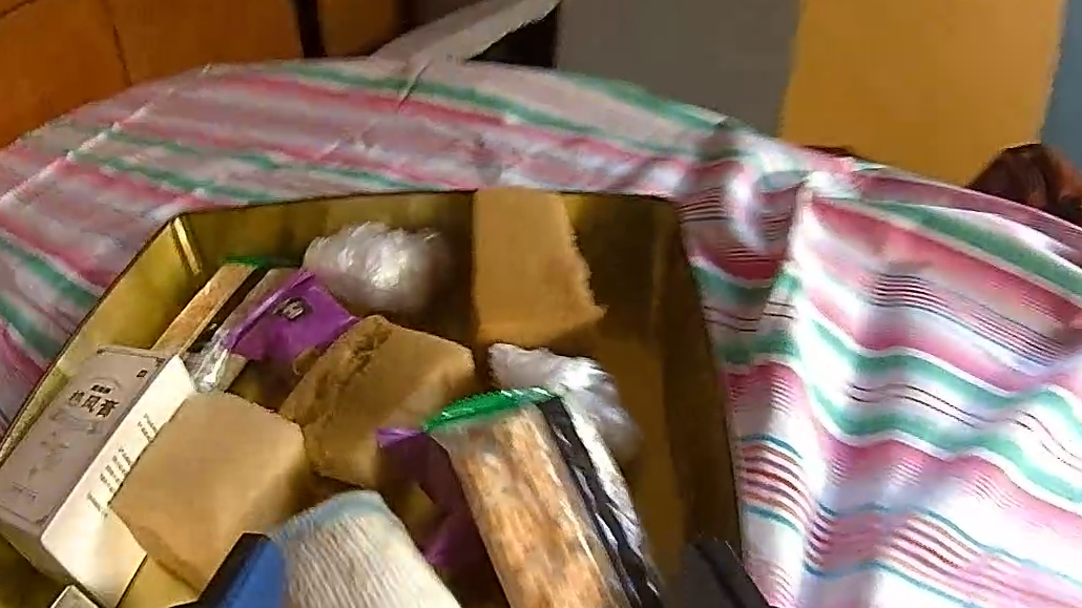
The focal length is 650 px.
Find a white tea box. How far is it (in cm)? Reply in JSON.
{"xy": [85, 464], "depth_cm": 19.6}
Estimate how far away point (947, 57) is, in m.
0.61
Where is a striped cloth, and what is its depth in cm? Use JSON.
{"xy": [1010, 433], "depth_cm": 22.5}
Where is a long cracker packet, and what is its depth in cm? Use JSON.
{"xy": [558, 559], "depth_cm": 18.0}
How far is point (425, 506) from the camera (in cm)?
21.0
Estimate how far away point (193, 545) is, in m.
0.19
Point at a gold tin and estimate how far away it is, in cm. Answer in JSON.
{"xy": [679, 307], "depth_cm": 26.7}
